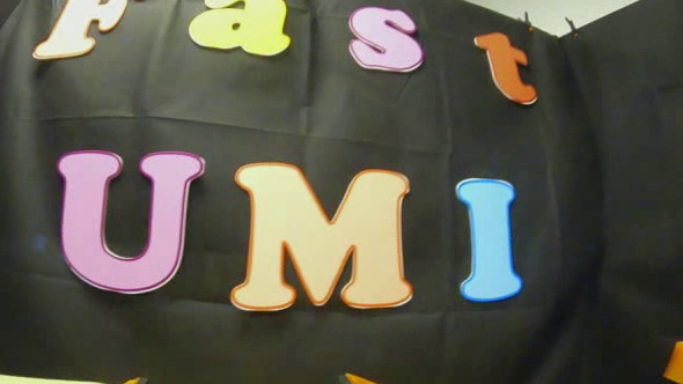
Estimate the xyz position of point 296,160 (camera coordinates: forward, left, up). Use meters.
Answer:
(0.684, 0.082, 0.068)

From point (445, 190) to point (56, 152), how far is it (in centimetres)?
78.8

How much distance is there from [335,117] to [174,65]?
0.353 m

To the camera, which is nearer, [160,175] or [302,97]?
[160,175]

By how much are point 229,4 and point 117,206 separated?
0.588 m

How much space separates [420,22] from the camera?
84.9 centimetres

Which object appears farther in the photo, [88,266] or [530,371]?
[530,371]

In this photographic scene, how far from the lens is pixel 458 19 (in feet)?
2.890

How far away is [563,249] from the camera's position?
2.523 ft

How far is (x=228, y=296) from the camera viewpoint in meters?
0.602

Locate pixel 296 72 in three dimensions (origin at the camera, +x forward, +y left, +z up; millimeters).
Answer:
(729, 81, 283)

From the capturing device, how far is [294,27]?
756 millimetres

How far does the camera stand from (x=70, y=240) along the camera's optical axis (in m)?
0.544

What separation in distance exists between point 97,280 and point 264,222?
337 millimetres

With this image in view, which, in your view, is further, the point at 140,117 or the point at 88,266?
the point at 140,117

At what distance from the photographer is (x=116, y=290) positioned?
1.811ft

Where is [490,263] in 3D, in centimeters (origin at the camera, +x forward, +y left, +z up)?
(72.1, -31.9, -15.8)

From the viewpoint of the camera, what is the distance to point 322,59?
753 millimetres

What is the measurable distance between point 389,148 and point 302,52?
295 mm

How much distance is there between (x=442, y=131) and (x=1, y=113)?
37.99 inches

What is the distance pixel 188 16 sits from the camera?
70.4 cm
